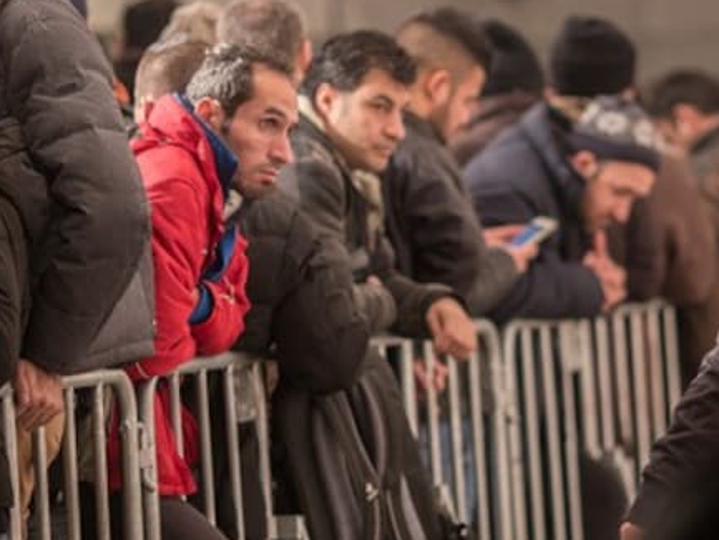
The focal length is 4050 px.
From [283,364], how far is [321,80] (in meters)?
1.38

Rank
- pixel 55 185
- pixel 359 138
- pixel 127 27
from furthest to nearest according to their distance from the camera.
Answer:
pixel 127 27
pixel 359 138
pixel 55 185

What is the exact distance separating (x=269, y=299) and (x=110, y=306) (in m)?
1.27

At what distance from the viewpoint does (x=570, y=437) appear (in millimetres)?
11878

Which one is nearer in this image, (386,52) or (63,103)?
(63,103)

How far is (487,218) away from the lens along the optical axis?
1237 cm

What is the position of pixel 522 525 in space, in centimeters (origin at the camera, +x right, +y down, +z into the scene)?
(45, 71, 1130)

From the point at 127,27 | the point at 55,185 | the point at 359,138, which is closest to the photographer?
the point at 55,185

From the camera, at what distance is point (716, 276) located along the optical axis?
43.7 feet

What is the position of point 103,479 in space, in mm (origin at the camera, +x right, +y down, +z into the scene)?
(-544, 445, 8629)

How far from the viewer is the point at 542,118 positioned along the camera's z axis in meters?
12.5

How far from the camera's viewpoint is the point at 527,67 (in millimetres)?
13421

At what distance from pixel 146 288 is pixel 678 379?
479 cm

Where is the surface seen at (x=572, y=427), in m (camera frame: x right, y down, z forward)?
(0.62, 0.46, 11.88)

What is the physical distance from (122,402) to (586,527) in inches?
139

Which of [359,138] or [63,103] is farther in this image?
[359,138]

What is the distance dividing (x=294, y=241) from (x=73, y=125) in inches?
51.8

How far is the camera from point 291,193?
988cm

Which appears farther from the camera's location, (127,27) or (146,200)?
(127,27)

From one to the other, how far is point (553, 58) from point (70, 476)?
484 centimetres

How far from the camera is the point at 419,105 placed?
456 inches

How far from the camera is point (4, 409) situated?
8113mm

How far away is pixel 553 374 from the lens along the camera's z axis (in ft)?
39.1
